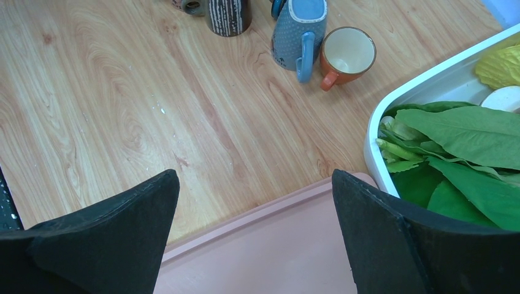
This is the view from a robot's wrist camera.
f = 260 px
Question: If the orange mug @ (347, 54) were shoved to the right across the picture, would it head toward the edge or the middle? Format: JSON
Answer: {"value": "the edge"}

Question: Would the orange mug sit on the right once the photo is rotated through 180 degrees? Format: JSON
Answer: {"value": "no"}

